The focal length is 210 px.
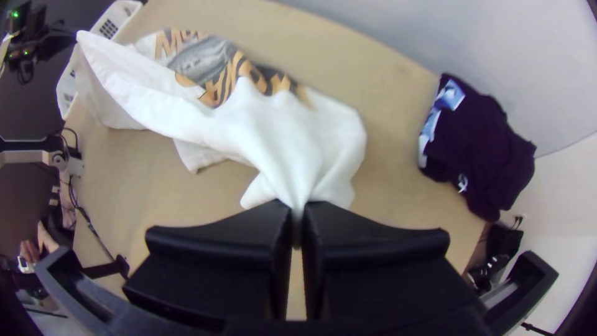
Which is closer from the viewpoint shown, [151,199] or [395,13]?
[151,199]

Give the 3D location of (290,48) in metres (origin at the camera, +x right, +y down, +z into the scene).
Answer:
(-0.018, -0.192, 0.405)

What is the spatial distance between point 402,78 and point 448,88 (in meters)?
0.100

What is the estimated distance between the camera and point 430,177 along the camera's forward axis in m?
0.316

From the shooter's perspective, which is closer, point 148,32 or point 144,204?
point 144,204

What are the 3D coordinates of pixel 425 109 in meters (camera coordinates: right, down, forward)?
(0.242, -0.064, 0.354)

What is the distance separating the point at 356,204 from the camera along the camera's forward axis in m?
0.320

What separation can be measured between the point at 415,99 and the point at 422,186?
16.5cm

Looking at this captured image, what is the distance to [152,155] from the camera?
0.364 metres

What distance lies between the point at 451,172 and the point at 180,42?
0.642 metres

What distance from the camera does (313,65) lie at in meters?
0.390

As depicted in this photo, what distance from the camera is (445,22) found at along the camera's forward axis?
34.0 centimetres

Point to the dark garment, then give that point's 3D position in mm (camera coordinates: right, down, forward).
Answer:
(479, 149), at (298, 11, 259)

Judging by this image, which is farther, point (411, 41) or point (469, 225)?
point (411, 41)

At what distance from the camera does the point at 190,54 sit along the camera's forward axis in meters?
0.395

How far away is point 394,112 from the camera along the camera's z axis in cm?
35.6

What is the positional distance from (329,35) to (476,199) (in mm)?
438

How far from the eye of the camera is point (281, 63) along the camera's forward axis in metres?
0.395
